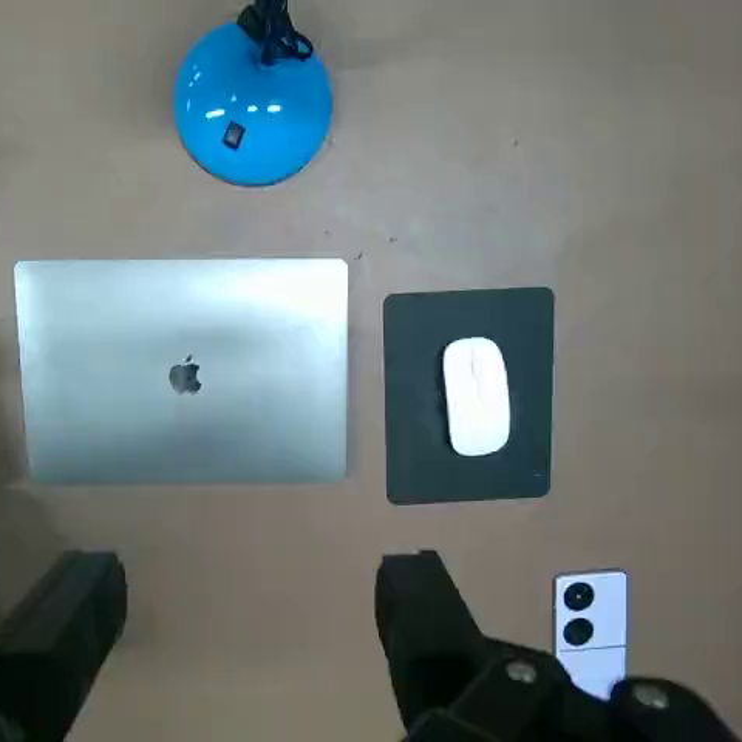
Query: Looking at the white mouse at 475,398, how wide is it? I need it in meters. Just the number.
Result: 0.058
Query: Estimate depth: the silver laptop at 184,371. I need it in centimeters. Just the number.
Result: 56.0
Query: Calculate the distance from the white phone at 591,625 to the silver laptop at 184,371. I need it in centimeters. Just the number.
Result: 48.9
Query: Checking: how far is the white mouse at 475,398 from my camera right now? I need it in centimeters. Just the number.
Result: 55.1
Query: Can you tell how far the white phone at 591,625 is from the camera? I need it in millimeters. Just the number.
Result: 613
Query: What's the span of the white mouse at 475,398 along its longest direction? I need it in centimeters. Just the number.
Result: 11.2
